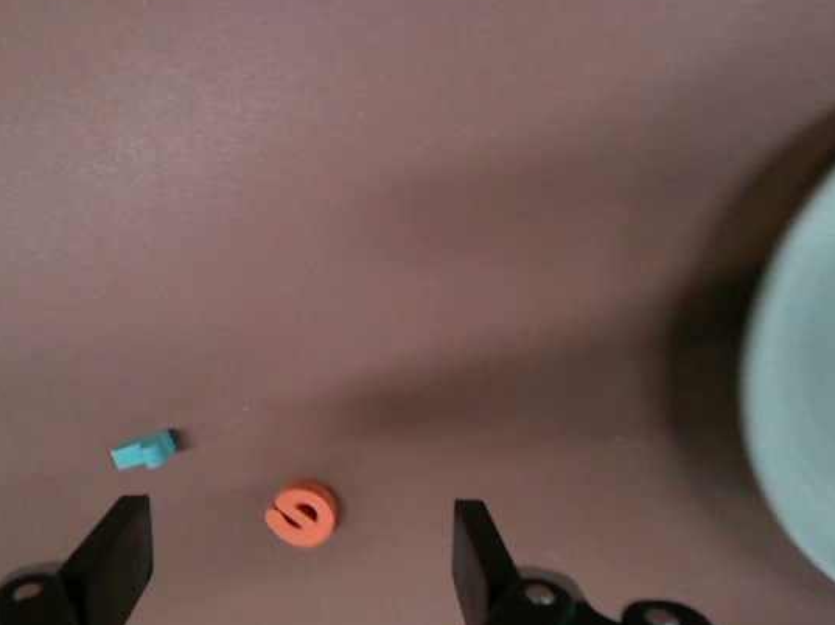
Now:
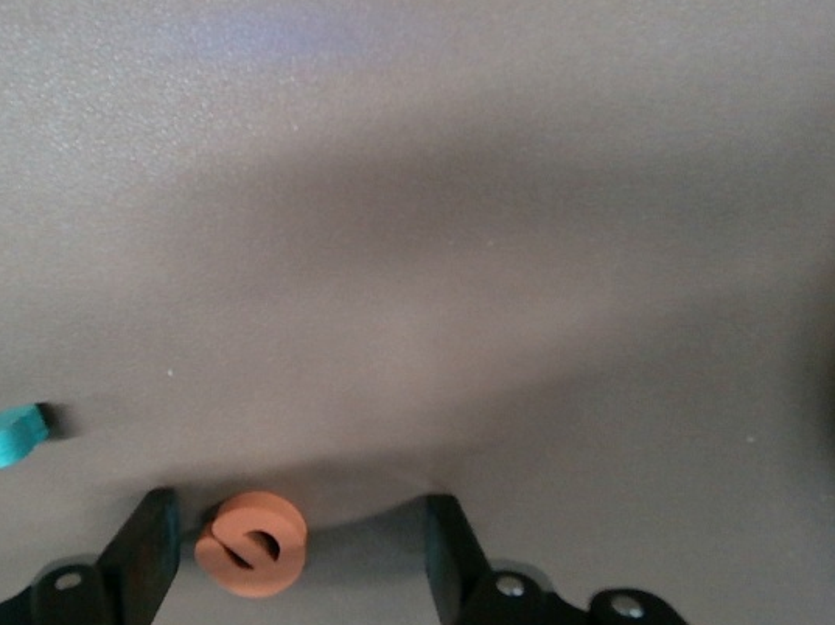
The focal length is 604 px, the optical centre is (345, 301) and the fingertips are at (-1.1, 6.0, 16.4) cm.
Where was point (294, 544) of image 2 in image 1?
[326, 512]
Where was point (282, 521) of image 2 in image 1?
[318, 497]
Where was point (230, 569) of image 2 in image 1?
[287, 528]
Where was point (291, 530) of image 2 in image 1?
[324, 503]
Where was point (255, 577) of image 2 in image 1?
[303, 533]
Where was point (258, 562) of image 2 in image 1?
[305, 524]
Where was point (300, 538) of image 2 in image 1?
[330, 508]
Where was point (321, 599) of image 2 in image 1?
[349, 547]
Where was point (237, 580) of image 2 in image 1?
[291, 535]
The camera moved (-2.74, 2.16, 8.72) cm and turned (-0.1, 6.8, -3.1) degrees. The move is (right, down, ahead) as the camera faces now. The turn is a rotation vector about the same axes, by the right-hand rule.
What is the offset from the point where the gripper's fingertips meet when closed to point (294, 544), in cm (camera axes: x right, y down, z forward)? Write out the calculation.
Same point in image 1: (326, 512)
Lens distortion: small
Corrected for the turn = (326, 512) rotated by (0.1, -6.8, 3.1) degrees = (242, 510)
Shift in x = 242 - 294 = -52 px
Pixels from centre = 242 - 345 = -103 px
Depth = (focal length * move right - pixels from centre * move ahead) / shift = (604 * (-2.74) - (-103) * 8.72) / (-52) = (-1654.96 - (-898.16)) / (-52) = -756.8 / (-52) = 14.6 cm
Right of the camera = (x - centre x) * depth / focal length = (294 - 345) * 14.6 / 604 = -1.2 cm
Down from the camera = (y - centre y) * depth / focal length = (544 - 301) * 14.6 / 604 = 5.9 cm
Offset = (right, down, depth) - fingertips = (-1.2, 5.9, 14.6) - (-1.1, 6.0, 16.4) = (-0.1, -0.1, -1.8) cm
Between the fingers? yes
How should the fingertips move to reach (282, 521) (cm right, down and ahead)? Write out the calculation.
Same point in image 1: (318, 497)
Lens distortion: small
Corrected for the turn = (318, 497) rotated by (0.1, -6.8, 3.1) degrees = (235, 495)
Shift in x = 235 - 282 = -47 px
Pixels from centre = 235 - 345 = -110 px
Depth = (focal length * move right - pixels from centre * move ahead) / shift = (604 * (-2.74) - (-110) * 8.72) / (-47) = (-1654.96 - (-959.2)) / (-47) = -695.76 / (-47) = 14.8 cm
Right of the camera = (x - centre x) * depth / focal length = (282 - 345) * 14.8 / 604 = -1.5 cm
Down from the camera = (y - centre y) * depth / focal length = (521 - 301) * 14.8 / 604 = 5.4 cm
Offset = (right, down, depth) - fingertips = (-1.5, 5.4, 14.8) - (-1.1, 6.0, 16.4) = (-0.4, -0.6, -1.6) cm
Between the fingers? yes
